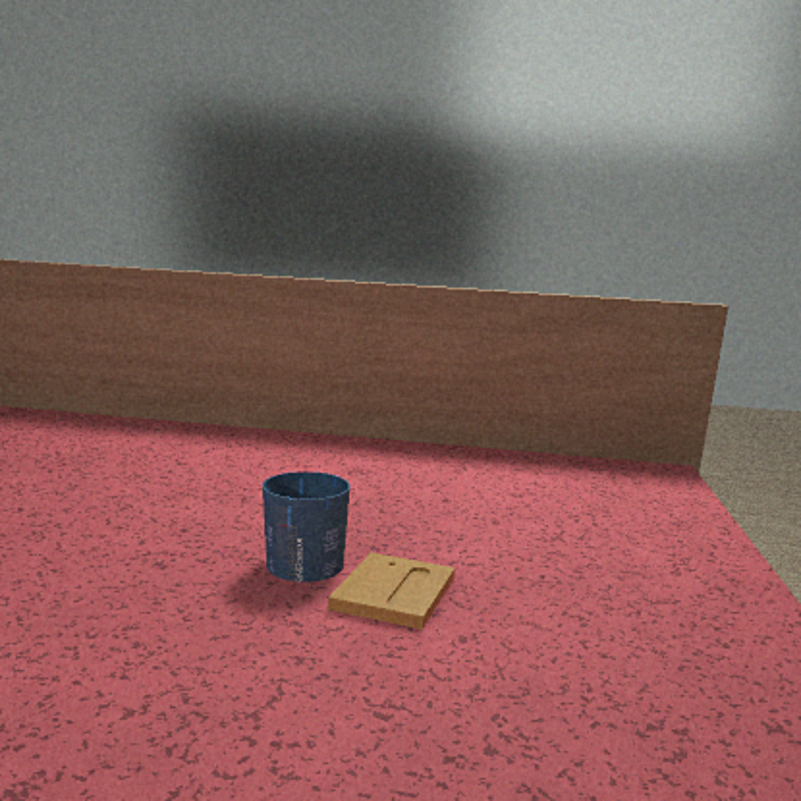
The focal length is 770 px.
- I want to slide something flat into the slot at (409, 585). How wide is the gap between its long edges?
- ~0.019 m
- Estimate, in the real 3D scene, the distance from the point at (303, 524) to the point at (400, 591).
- ~0.107 m
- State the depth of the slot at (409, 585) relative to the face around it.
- ~0.004 m
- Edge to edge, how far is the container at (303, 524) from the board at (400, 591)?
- ~0.019 m
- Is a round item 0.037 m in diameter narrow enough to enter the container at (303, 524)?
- Yes
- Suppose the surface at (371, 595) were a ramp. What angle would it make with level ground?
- ~1 degree
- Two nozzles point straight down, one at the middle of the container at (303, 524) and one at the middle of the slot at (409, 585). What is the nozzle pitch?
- ~0.118 m
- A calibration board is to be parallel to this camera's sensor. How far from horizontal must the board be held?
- ~78 degrees
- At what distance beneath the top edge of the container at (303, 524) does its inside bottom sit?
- ~0.082 m
